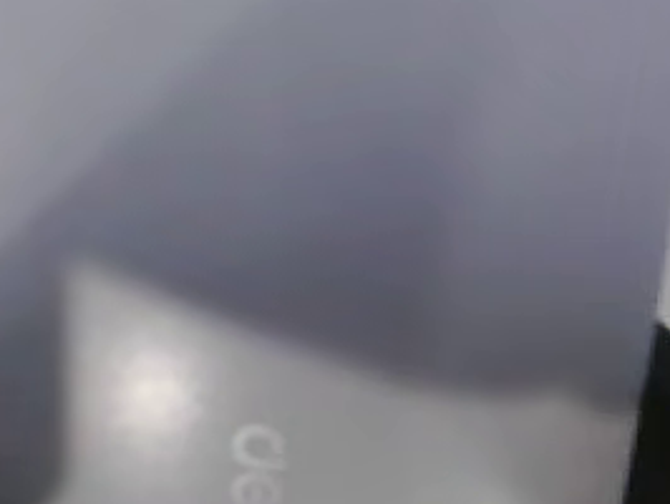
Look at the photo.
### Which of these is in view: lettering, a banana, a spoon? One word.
Lettering

### How far are the point at pixel <288, 144> and the spot at <232, 34> from each other in meters?
about 0.009 metres

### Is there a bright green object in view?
No, nothing bright green.

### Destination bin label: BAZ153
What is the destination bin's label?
The destination bin's label is BAZ153.

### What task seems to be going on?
The view is too close and blurry to tell what the task is.

### The spot at <293, 56> to the spot at <109, 137>, how far in meters?
about 0.015 metres

### At what distance from the camera does the point at pixel <288, 144> appear in meters?
about 0.092 metres

